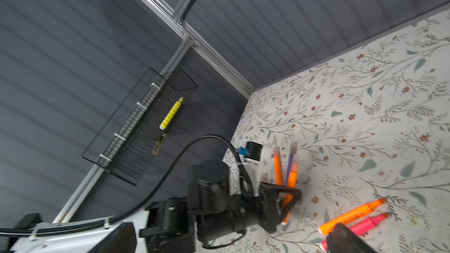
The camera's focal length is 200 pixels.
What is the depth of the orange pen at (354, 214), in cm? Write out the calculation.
Real size ~ 12.2 cm
Edges: (320, 232), (385, 199)
Size in pixels = sqrt((385 - 320)**2 + (232 - 199)**2) = 73 px
Depth = focal length * real size / size in pixels = 200 * 12.2 / 73 = 33.4 cm
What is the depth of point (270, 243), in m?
0.450
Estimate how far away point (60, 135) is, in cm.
60.3
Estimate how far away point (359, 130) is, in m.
0.434
